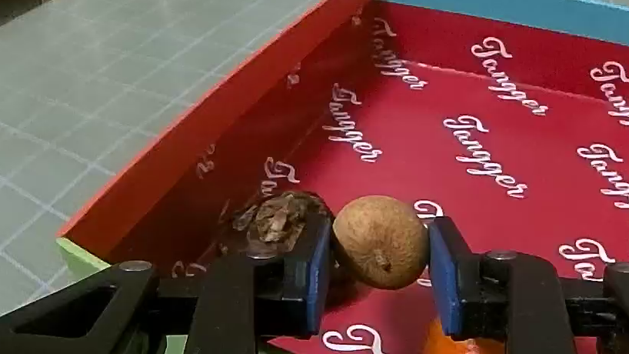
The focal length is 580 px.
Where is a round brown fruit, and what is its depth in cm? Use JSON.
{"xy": [378, 232], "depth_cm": 13.4}
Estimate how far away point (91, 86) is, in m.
0.321
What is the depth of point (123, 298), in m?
0.081
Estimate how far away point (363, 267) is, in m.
0.134
